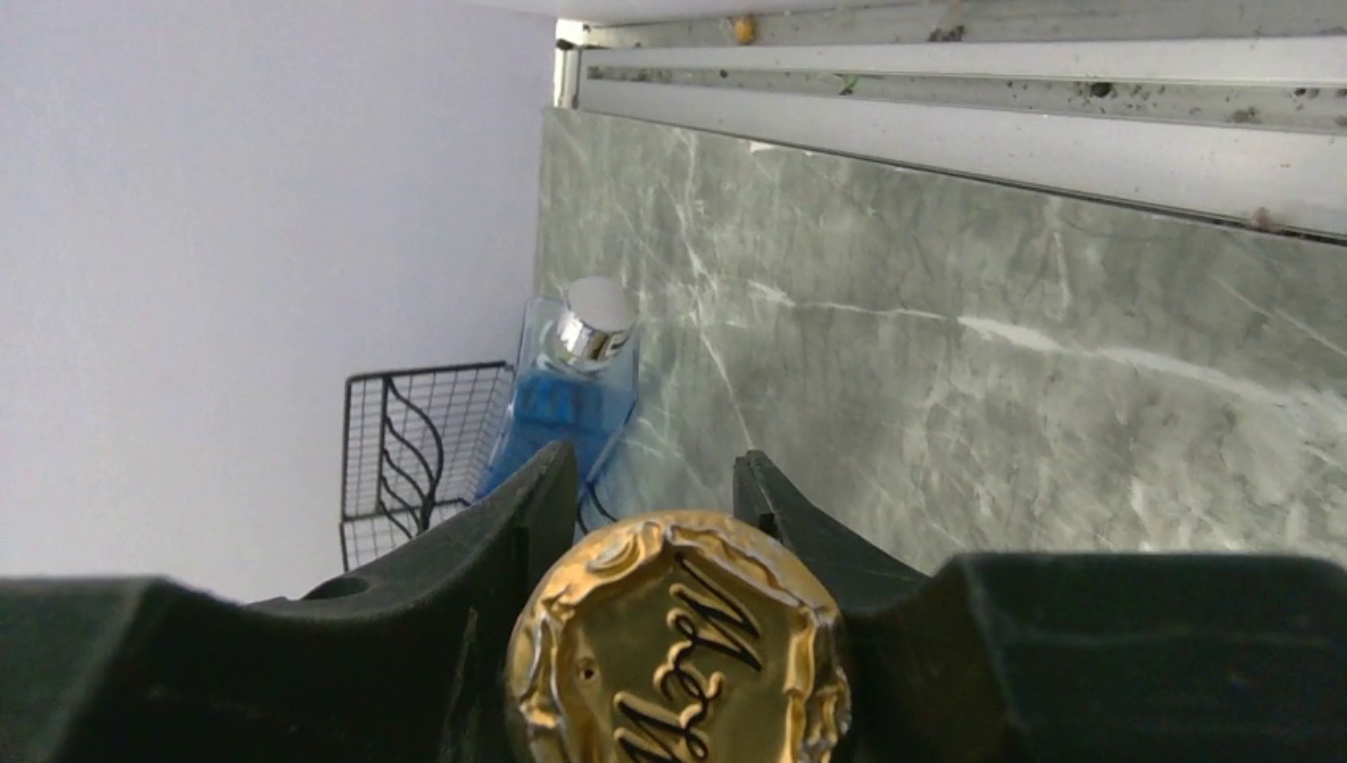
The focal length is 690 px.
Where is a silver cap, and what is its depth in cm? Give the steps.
Position in the image: (596, 321)
Edge pixels: (585, 359), (609, 279)
Size in the image = sqrt((609 - 585)**2 + (359 - 279)**2) = 84 px
Real size ~ 3.9 cm
Depth = focal length * real size / size in the image = 690 * 3.9 / 84 = 32.0 cm
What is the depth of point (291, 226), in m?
0.46
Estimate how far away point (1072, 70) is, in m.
0.19
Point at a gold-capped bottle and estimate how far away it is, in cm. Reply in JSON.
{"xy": [675, 658], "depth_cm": 7.0}
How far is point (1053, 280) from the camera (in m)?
0.18
